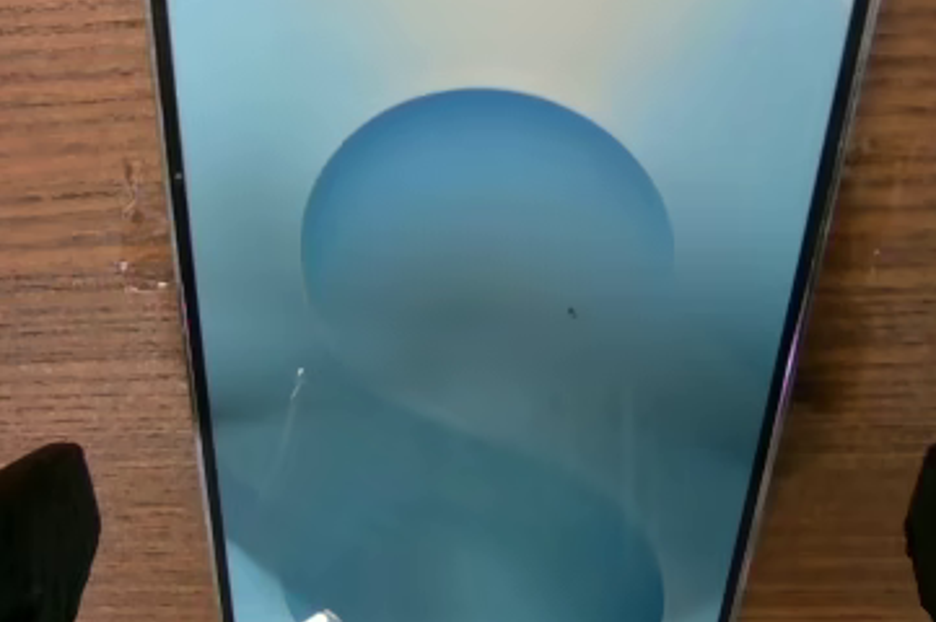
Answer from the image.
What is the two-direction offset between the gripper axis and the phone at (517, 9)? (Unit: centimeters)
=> right 0.2, up 5.1
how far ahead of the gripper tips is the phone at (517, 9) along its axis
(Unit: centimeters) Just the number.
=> 1.4
